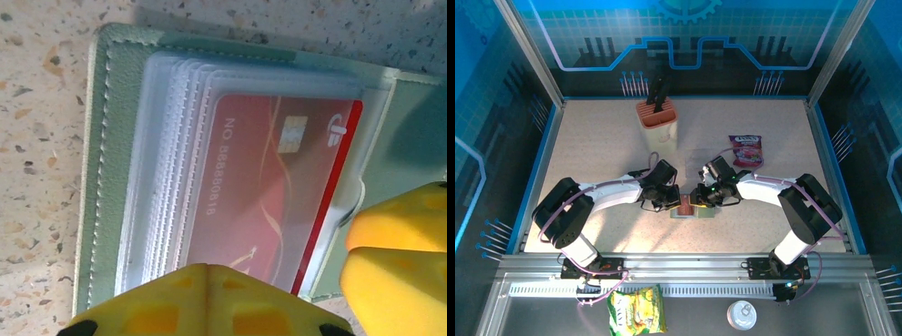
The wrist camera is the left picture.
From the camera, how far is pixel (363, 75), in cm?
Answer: 11.5 cm
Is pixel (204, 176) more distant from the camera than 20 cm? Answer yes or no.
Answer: no
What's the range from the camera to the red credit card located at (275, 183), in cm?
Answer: 10.3 cm
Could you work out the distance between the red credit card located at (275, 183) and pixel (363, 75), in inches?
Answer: 1.9 in
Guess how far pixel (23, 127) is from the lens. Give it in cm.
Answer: 7.6 cm
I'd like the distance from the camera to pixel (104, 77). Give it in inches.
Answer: 2.9 in
